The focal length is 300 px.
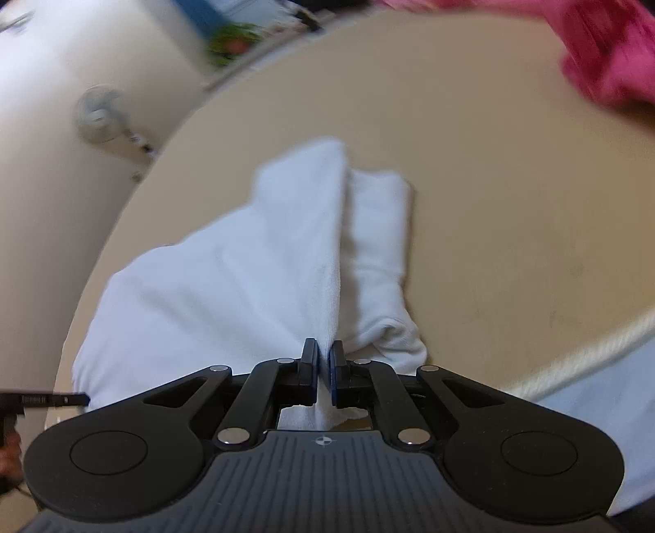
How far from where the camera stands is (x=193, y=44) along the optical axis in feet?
5.048

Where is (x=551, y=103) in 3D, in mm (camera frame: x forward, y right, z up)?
(230, 248, 193)

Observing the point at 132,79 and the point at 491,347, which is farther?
the point at 132,79

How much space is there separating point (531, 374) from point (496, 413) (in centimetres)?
10.9

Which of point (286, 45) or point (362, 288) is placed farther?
point (286, 45)

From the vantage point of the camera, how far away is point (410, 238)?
0.228 metres

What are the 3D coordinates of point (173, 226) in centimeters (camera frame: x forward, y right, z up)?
(49.0, -27.2, 9.1)

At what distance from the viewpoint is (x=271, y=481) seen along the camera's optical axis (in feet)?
0.147

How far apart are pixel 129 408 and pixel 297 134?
0.462m

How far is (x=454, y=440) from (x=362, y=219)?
17.9 centimetres

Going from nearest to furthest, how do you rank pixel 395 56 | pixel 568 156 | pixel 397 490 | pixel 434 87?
1. pixel 397 490
2. pixel 568 156
3. pixel 434 87
4. pixel 395 56

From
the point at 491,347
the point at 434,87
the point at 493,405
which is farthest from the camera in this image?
the point at 434,87

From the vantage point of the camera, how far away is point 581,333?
0.132 meters

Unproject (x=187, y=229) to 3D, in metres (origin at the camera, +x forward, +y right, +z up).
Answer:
(0.443, -0.220, 0.075)

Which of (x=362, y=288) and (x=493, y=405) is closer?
(x=493, y=405)

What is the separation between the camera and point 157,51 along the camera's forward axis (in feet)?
4.450

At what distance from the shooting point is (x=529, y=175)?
20.3 cm

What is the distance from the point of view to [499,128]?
246 millimetres

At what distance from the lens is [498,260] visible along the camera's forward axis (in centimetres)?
18.3

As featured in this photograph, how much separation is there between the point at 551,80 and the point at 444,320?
352 millimetres

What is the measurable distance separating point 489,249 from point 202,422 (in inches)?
7.77

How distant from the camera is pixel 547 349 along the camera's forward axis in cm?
13.9

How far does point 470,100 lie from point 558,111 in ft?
0.359
